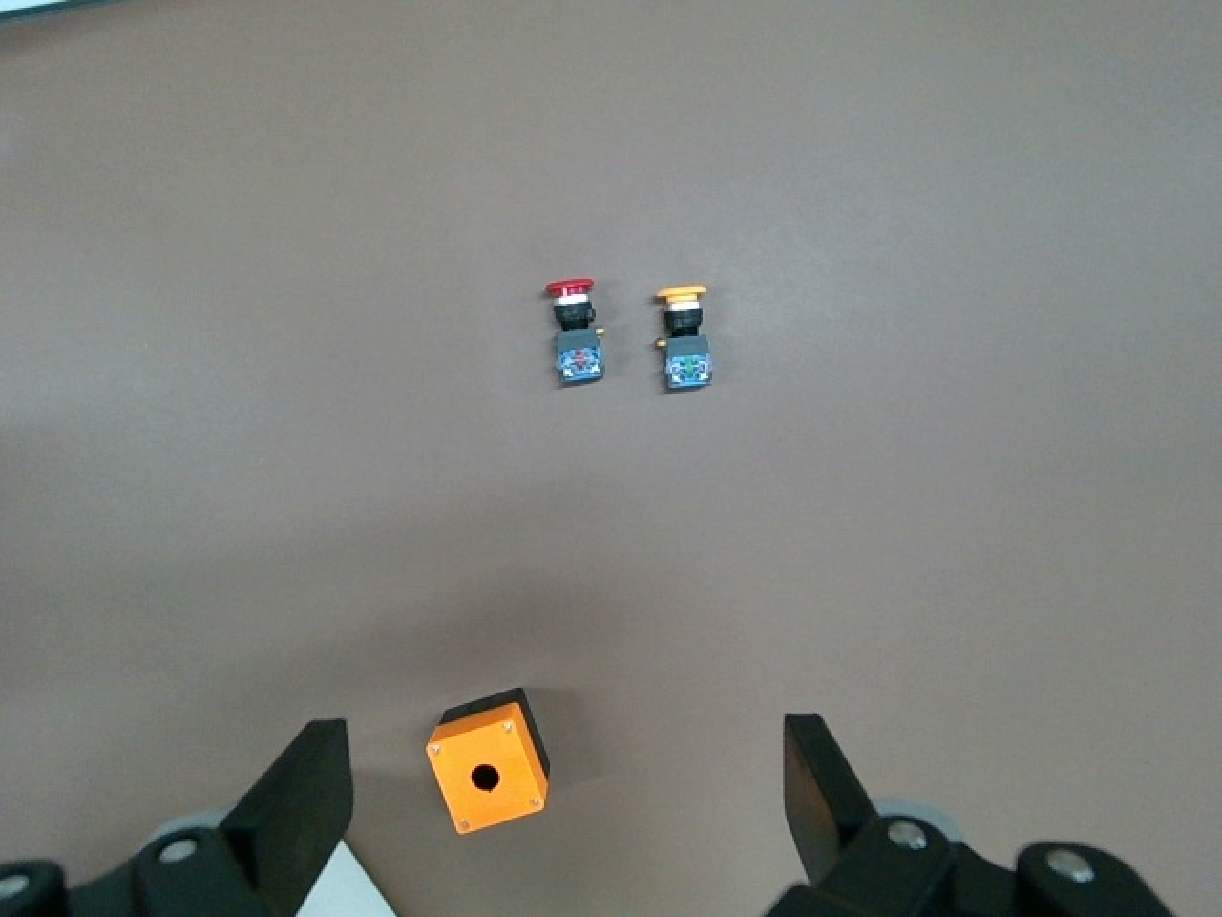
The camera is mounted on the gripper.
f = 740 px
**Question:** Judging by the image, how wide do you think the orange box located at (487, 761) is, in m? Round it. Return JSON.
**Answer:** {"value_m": 0.08}

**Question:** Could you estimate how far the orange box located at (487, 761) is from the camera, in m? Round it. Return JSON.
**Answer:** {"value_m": 0.57}

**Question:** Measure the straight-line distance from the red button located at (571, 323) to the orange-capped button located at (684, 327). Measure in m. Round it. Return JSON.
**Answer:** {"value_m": 0.09}

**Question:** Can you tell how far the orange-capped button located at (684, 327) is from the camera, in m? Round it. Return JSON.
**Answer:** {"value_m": 0.57}

